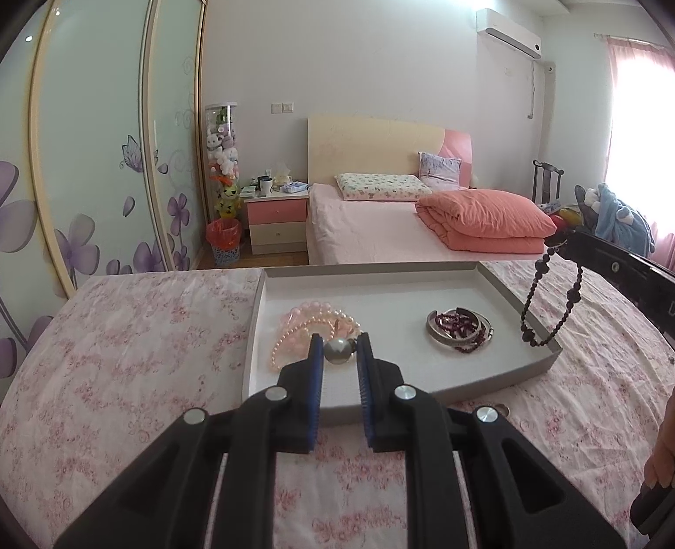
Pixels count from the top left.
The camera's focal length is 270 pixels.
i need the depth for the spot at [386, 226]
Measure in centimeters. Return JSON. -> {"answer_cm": 141.8}
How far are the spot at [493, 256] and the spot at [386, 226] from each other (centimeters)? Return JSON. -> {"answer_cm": 58.9}
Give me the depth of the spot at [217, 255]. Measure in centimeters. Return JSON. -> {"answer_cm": 185.3}
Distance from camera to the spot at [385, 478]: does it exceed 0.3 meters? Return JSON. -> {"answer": false}
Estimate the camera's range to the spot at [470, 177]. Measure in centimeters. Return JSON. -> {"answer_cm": 222.7}
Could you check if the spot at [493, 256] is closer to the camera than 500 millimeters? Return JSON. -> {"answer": false}
